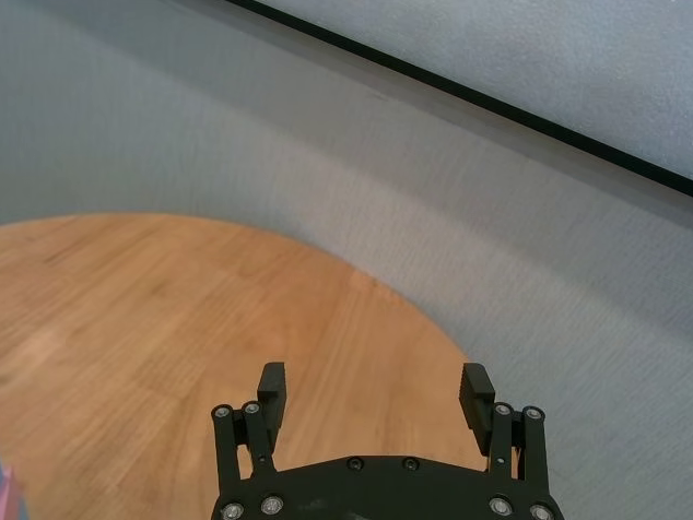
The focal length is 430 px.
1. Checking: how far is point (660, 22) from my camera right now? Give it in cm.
About 31.6 cm from the camera.
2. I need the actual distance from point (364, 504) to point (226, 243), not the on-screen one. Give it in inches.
Close to 18.0 in.
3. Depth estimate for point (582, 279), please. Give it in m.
Its depth is about 0.432 m.
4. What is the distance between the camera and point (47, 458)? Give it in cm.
27.1 cm, roughly.
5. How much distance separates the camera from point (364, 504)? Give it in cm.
Depth: 9.5 cm.
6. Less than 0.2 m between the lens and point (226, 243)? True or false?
false
